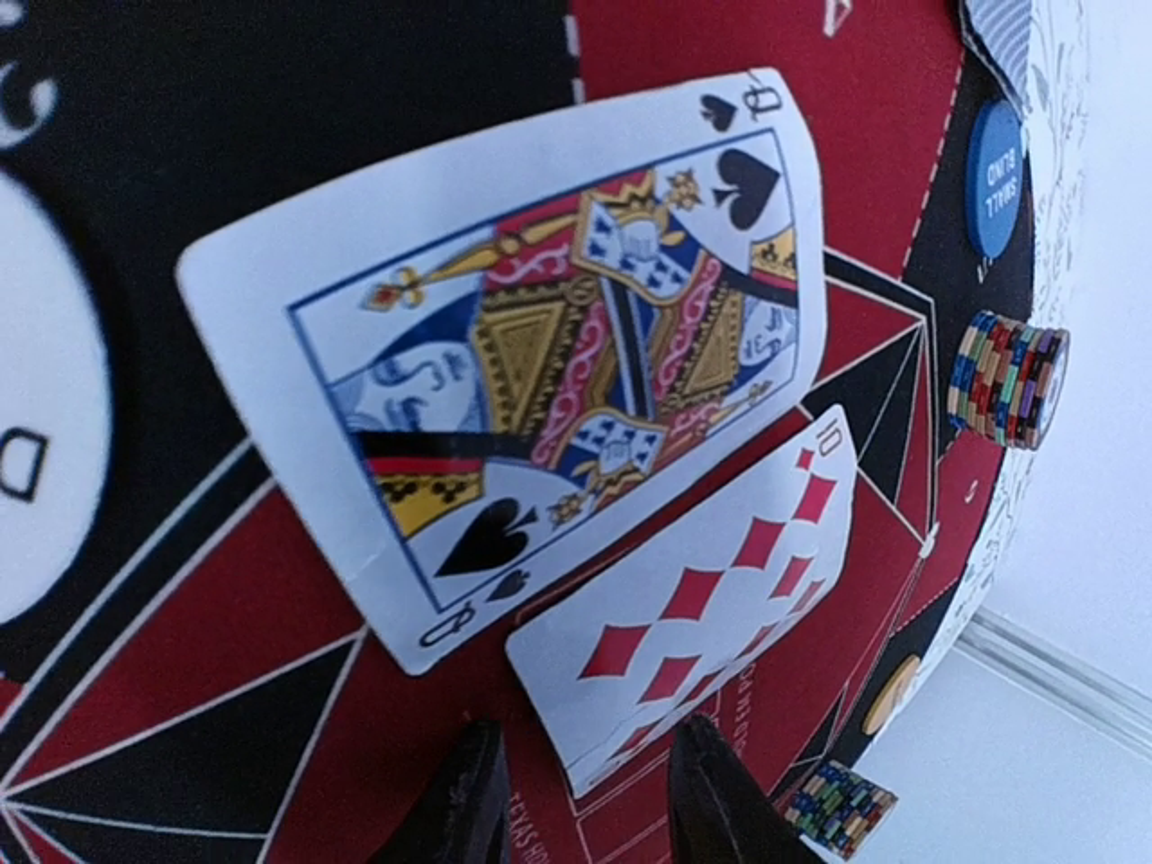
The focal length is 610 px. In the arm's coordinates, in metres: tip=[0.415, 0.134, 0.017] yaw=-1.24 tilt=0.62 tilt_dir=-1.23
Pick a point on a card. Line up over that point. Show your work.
Card: at (490, 342)
Where the gripper would land: (560, 714)
Error right in the picture ≈ -0.007 m
Error up in the picture ≈ 0.067 m
Picture right, in the arm's axes = (cos(yaw), sin(yaw)) = (cos(-1.24), sin(-1.24)) = (0.325, -0.946)
Picture up, in the arm's axes = (-sin(yaw), cos(yaw)) = (0.946, 0.325)
Move = error right × picture right + error up × picture up = -0.007 × (0.325, -0.946) + 0.067 × (0.946, 0.325) = (0.061, 0.028) m
New position = tip + move = (0.415, 0.134) + (0.061, 0.028) = (0.476, 0.162) m
Length of the move = √(0.061² + 0.028²) = 0.067 m
Lined up before the move (within 0.02 m)? 0.067 ≥ 0.02, so no
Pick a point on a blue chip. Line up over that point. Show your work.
Blue chip: at (994, 152)
Where the gripper would land: (560, 714)
Error right in the picture ≈ 0.147 m
Error up in the picture ≈ 0.098 m
Picture right, in the arm's axes = (cos(yaw), sin(yaw)) = (cos(-1.24), sin(-1.24)) = (0.325, -0.946)
Picture up, in the arm's axes = (-sin(yaw), cos(yaw)) = (0.946, 0.325)
Move = error right × picture right + error up × picture up = 0.147 × (0.325, -0.946) + 0.098 × (0.946, 0.325) = (0.140, -0.107) m
New position = tip + move = (0.415, 0.134) + (0.140, -0.107) = (0.555, 0.027) m
Length of the move = √(0.140² + (-0.107)²) = 0.176 m
Lined up before the move (within 0.02 m)? 0.176 ≥ 0.02, so no
